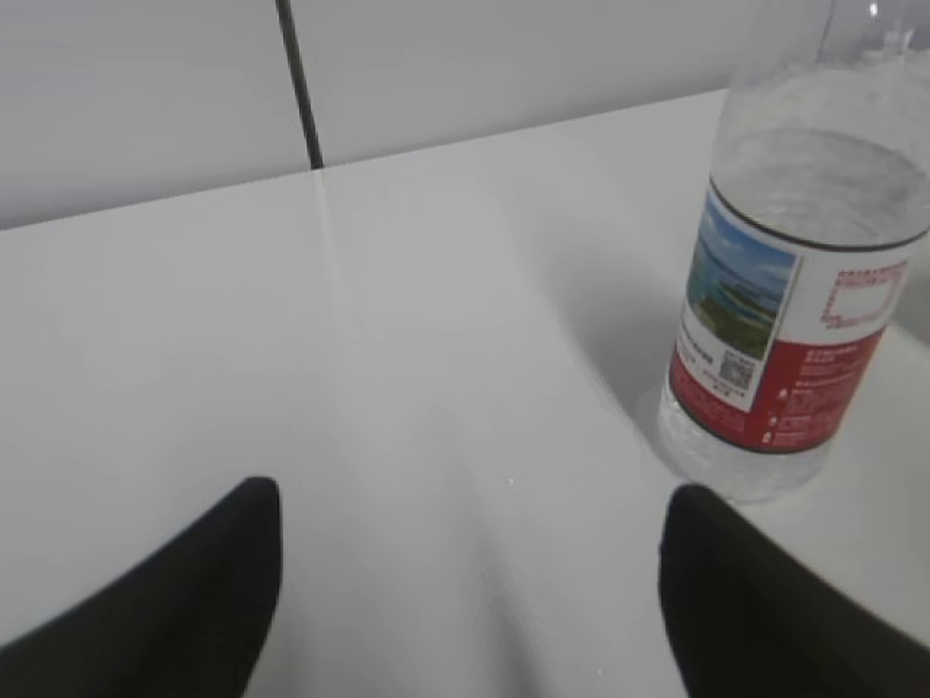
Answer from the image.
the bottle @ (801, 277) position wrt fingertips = right 4 inches, up 1 inch, forward 3 inches
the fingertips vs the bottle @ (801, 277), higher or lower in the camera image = lower
